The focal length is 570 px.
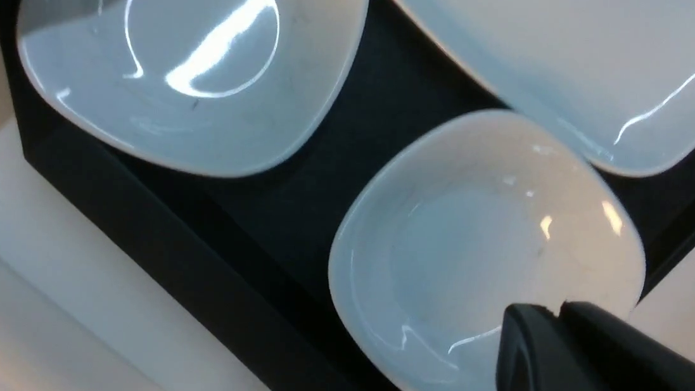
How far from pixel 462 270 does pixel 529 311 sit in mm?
161

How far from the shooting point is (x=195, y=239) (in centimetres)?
23.0

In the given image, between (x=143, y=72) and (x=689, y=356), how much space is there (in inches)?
11.82

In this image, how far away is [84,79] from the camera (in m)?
0.221

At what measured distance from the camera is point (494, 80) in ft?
0.875

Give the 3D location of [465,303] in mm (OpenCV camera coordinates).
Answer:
(56, 51, 271)

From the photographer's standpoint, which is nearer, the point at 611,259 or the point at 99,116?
the point at 99,116

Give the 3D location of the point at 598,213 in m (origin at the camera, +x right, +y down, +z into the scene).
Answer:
(0.114, 0.008, 0.267)

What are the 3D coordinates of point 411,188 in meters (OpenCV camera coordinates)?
(0.028, -0.003, 0.256)

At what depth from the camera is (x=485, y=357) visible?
0.887 feet

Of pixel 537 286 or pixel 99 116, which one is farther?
pixel 537 286

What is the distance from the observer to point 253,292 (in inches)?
9.25

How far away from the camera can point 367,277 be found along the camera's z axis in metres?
0.252

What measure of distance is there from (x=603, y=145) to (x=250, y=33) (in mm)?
172

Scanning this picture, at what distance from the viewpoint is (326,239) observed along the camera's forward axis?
26.1 cm

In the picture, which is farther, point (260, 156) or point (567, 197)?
point (567, 197)

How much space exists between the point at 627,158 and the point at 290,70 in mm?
165

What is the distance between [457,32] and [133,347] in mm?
203

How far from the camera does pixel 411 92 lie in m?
0.264

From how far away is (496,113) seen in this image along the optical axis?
0.814 ft

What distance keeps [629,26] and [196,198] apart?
219 mm
